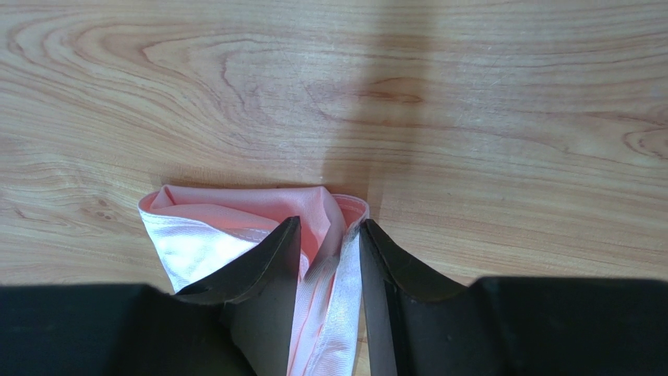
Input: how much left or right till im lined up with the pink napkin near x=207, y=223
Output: 2.5 inches to the left
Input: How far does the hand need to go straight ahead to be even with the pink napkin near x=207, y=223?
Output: 0.6 inches
